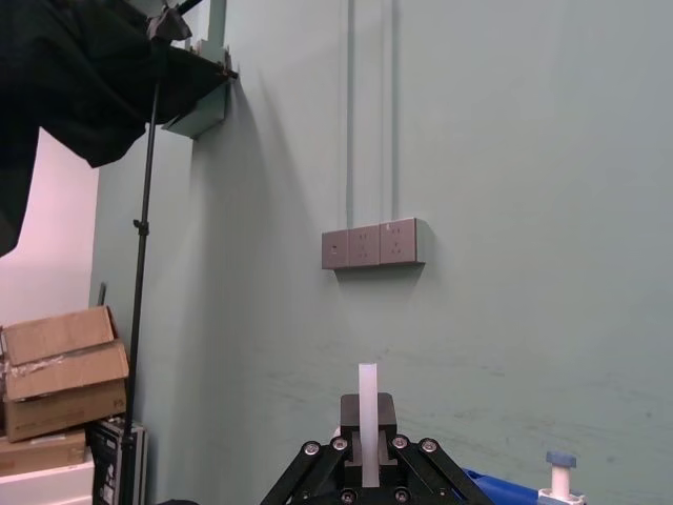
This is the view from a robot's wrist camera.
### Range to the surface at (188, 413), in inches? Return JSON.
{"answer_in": 56.9}

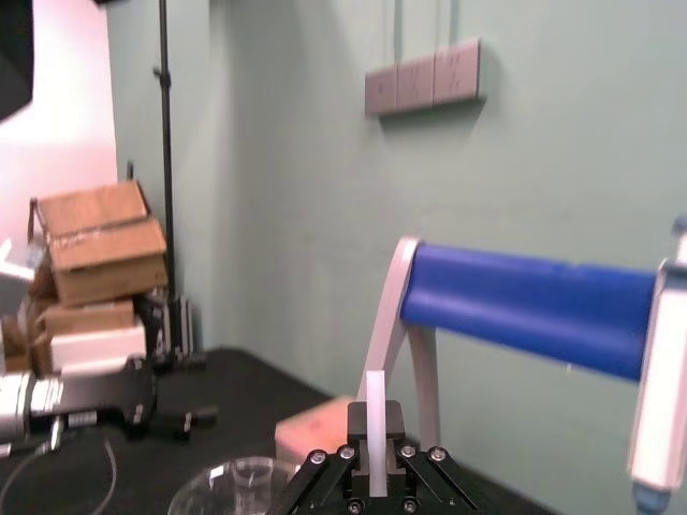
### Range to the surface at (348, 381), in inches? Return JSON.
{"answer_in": 42.1}

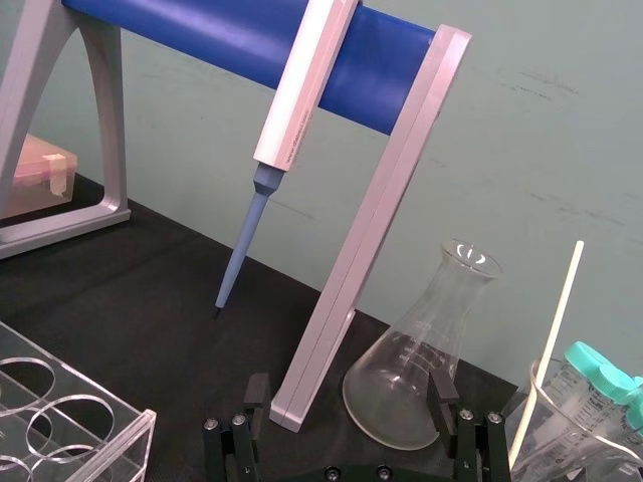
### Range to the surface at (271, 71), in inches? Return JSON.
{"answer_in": 10.2}

